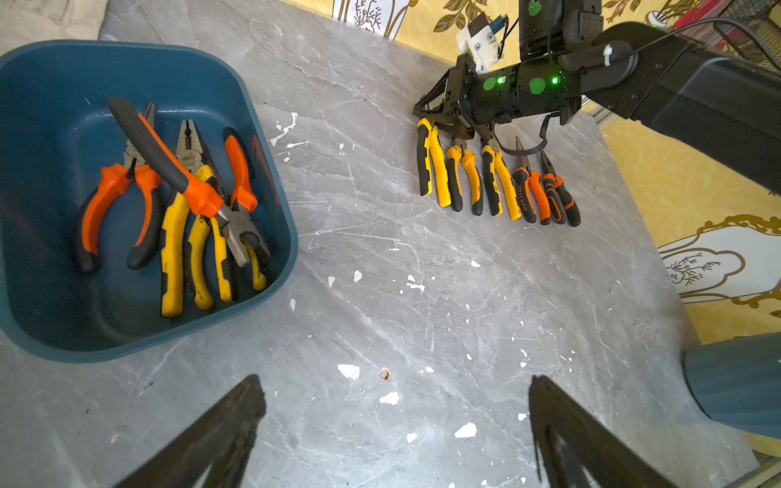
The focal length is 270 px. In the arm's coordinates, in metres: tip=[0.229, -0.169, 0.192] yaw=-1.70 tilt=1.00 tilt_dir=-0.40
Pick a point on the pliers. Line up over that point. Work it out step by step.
Pliers: at (204, 200)
Where the gripper would land: (313, 387)
Offset right in the image ≈ -0.111 m
Offset up in the image ≈ 0.127 m
Image right, in the arm's axes = (cos(yaw), sin(yaw)) = (cos(-1.70), sin(-1.70)) = (-0.129, -0.992)
Image up, in the arm's axes = (-sin(yaw), cos(yaw)) = (0.992, -0.129)
Move = offset right * image right + offset up * image up = -0.111 * (-0.129, -0.992) + 0.127 * (0.992, -0.129) = (0.140, 0.094) m
Target = tip + move = (0.229, -0.169) + (0.140, 0.094) = (0.369, -0.075) m
Distance to move = sqrt(0.140^2 + 0.094^2) = 0.169 m
Lined up before moving (within 0.02 m)? 0.169 >= 0.02, so no
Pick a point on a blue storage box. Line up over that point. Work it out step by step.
Blue storage box: at (71, 317)
Where the gripper would land: (313, 387)
Offset right in the image ≈ -0.178 m
Offset up in the image ≈ 0.042 m
Image right, in the arm's axes = (cos(yaw), sin(yaw)) = (cos(-1.70), sin(-1.70)) = (-0.129, -0.992)
Image up, in the arm's axes = (-sin(yaw), cos(yaw)) = (0.992, -0.129)
Move = offset right * image right + offset up * image up = -0.178 * (-0.129, -0.992) + 0.042 * (0.992, -0.129) = (0.065, 0.171) m
Target = tip + move = (0.229, -0.169) + (0.065, 0.171) = (0.294, 0.002) m
Distance to move = sqrt(0.065^2 + 0.171^2) = 0.183 m
Lined up before moving (within 0.02 m)? 0.183 >= 0.02, so no
